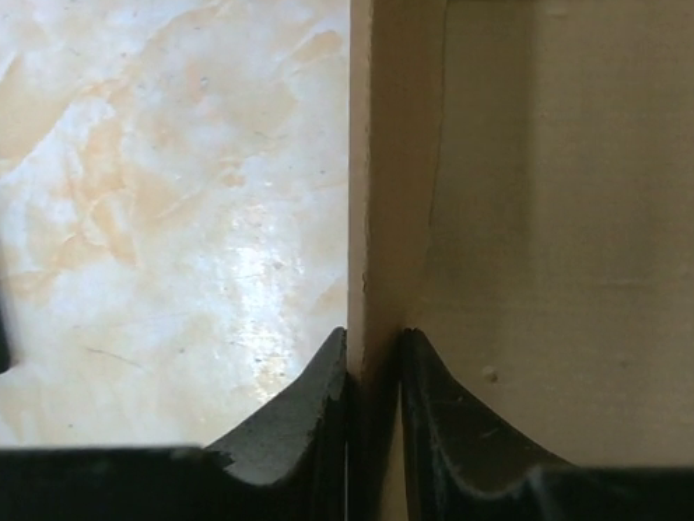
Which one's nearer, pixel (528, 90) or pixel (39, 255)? Pixel (528, 90), it seems.
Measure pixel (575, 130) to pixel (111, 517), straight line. Roughly 145 mm.
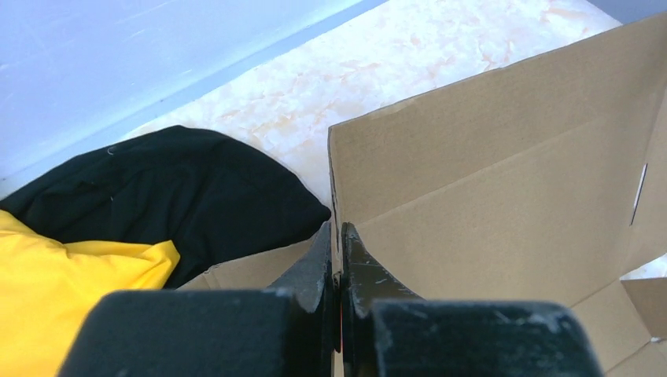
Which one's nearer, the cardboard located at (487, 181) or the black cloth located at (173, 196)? The cardboard, it seems.
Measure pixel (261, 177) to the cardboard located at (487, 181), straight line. Roughly 220 mm.
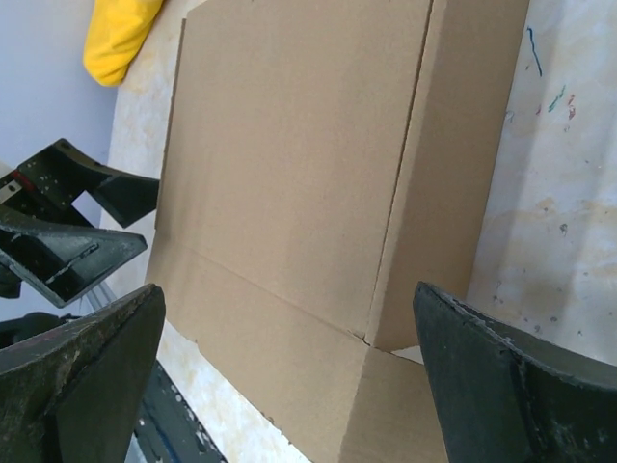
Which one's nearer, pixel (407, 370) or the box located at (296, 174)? Pixel (407, 370), it seems.
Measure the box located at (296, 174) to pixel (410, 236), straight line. Roughly 69 mm.
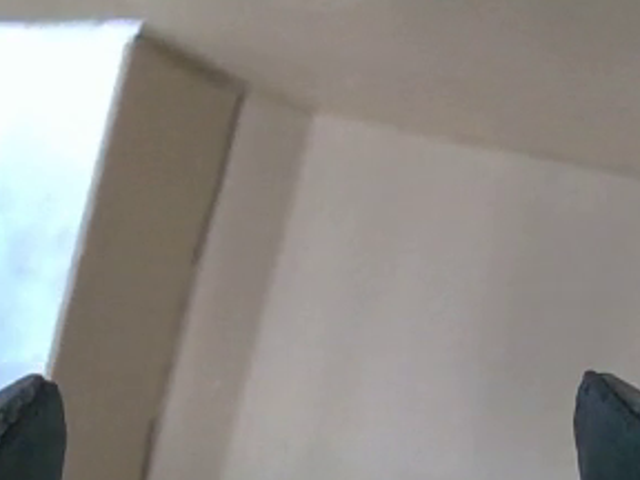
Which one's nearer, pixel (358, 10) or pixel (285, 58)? Pixel (358, 10), it seems.
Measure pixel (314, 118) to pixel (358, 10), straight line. Roughly 98 mm.
